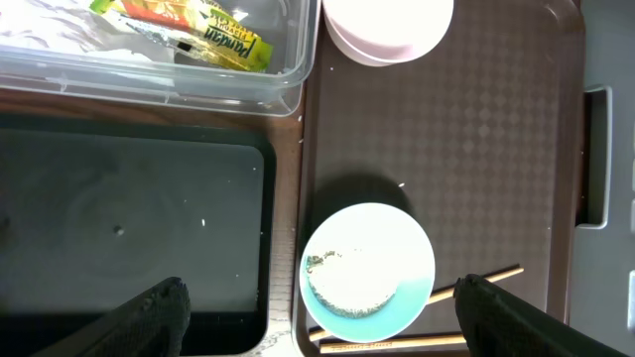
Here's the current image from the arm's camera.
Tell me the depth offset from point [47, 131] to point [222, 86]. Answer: -3.6 centimeters
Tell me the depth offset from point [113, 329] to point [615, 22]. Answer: 26.3 centimeters
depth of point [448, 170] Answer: 33.8 centimeters
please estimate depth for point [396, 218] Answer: 30.0 centimeters
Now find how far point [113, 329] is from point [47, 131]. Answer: 29.2 centimeters
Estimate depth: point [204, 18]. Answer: 27.6 centimeters
